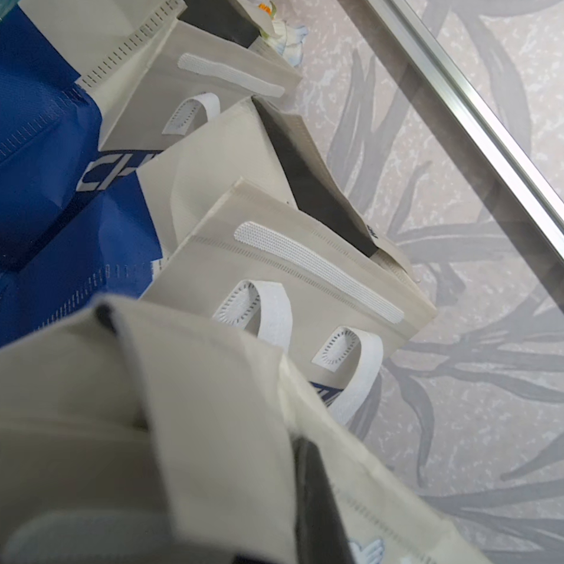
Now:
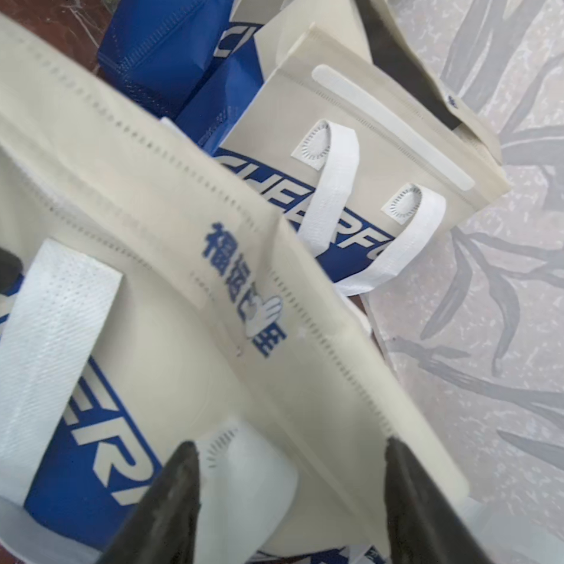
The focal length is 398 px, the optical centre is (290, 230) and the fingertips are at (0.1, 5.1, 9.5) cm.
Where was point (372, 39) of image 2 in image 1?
[293, 180]
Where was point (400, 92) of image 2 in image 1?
[330, 235]
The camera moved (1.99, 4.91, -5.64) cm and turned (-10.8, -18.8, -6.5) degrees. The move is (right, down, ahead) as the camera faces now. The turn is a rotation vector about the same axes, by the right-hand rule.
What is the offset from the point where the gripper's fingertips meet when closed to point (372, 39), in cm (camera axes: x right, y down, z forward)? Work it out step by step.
Match in image 1: (293, 180)
Lens distortion: small
With the camera's turn undone = (293, 180) rotated by (10.8, 18.8, 6.5) degrees = (443, 103)
Disparity in x = 443 - 372 = 71 px
Pixels from centre = 443 - 290 = 153 px
Depth = (focal length × move right - pixels from centre × move ahead) / disparity = (398 × 1.99 - 153 × (-5.64)) / 71 = (792.02 - (-862.92)) / 71 = 1654.94 / 71 = 23.3 cm
Right of the camera ≈ 4.9 cm
Down from the camera ≈ -10.5 cm
From the fingertips = (right, down, depth) - fingertips = (4.9, -10.5, 23.3) - (0.1, 5.1, 9.5) = (4.8, -15.6, 13.8) cm
Between the fingers? no
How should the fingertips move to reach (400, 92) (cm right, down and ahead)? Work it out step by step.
Match in image 1: (330, 235)
Lens distortion: small
With the camera's turn undone = (330, 235) rotated by (10.8, 18.8, 6.5) degrees = (477, 169)
Disparity in x = 477 - 400 = 77 px
Pixels from centre = 477 - 290 = 187 px
Depth = (focal length × move right - pixels from centre × move ahead) / disparity = (398 × 1.99 - 187 × (-5.64)) / 77 = (792.02 - (-1054.68)) / 77 = 1846.7 / 77 = 24.0 cm
Right of the camera ≈ 6.7 cm
Down from the camera ≈ -7.7 cm
From the fingertips = (right, down, depth) - fingertips = (6.7, -7.7, 24.0) - (0.1, 5.1, 9.5) = (6.6, -12.8, 14.5) cm
Between the fingers? no
